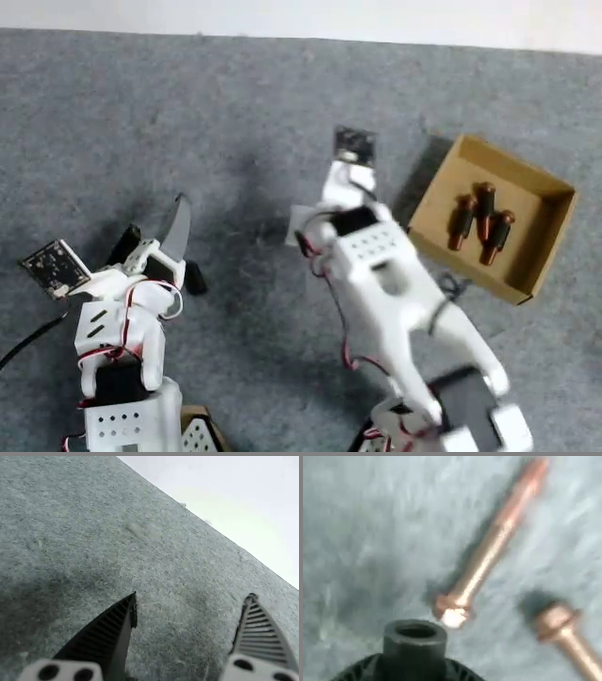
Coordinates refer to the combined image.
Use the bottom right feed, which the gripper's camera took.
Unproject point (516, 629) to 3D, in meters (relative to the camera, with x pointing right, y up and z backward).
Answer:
(0.027, -0.026, -0.166)

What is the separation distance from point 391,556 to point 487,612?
0.162ft

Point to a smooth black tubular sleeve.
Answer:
(414, 637)

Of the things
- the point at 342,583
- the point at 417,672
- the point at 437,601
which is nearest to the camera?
the point at 417,672

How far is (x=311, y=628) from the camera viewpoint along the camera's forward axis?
0.18 metres

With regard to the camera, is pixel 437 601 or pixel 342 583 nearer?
pixel 437 601

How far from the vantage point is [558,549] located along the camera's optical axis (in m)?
0.16

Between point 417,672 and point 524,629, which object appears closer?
point 417,672

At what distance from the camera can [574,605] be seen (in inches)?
6.34

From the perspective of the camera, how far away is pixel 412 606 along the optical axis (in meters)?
0.17

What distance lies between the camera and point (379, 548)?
0.18 meters

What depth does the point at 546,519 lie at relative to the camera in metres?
0.16

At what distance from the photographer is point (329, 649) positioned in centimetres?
18.2

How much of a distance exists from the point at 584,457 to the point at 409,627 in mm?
97

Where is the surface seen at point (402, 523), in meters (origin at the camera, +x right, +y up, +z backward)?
(-0.022, 0.020, -0.175)

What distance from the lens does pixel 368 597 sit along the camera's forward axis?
0.18 meters

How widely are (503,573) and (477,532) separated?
20mm

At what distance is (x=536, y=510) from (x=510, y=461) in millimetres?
23
